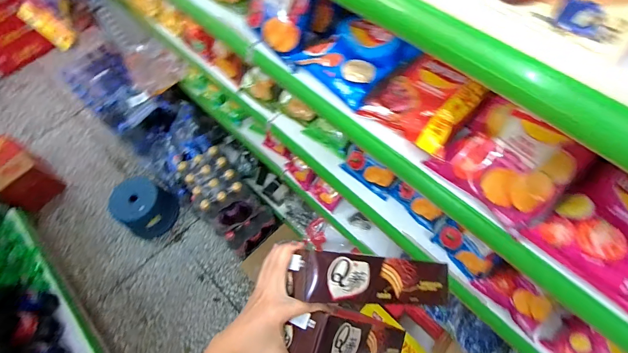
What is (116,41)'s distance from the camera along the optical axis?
1.296 m

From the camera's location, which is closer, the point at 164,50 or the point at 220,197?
the point at 220,197

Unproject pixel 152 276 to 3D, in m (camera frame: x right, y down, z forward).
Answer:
(-0.760, 0.471, 1.515)

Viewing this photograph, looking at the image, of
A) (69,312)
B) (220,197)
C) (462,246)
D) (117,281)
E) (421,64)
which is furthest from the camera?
(117,281)

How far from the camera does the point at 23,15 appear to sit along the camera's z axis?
1207 mm

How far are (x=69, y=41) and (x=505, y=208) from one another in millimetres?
1546

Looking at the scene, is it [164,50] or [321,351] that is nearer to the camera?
[321,351]

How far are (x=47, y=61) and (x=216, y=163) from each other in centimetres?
151.8

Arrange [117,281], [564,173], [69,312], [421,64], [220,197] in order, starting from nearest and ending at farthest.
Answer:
[564,173], [421,64], [220,197], [69,312], [117,281]

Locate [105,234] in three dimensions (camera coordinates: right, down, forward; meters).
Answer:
(-1.025, 0.284, 1.581)

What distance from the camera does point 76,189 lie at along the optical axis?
173.6 centimetres

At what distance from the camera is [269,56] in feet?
2.108

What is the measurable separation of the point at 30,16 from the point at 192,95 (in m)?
0.626

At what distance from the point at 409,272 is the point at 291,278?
0.159 meters

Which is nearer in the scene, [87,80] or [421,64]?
[421,64]

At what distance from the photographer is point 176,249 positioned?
5.123 feet

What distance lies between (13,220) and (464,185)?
1824 millimetres

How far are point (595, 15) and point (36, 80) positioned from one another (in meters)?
2.609

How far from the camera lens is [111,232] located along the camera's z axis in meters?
1.591

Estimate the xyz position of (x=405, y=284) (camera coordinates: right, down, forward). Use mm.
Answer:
(121, 142, 423)

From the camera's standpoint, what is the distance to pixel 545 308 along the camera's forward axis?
1.992 feet

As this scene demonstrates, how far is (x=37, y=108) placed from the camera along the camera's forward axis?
1907mm

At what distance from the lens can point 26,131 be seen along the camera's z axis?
182.1 centimetres
